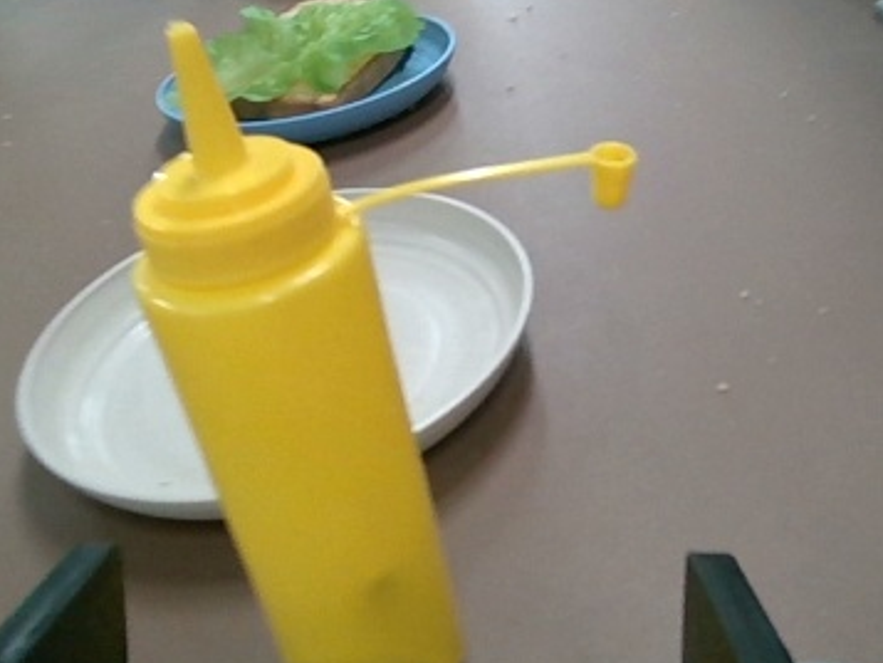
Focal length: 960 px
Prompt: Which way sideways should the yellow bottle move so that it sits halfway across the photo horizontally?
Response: right

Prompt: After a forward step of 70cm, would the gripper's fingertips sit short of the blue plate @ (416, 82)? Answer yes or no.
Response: no

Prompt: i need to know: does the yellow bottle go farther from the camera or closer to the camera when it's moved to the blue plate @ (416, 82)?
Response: farther

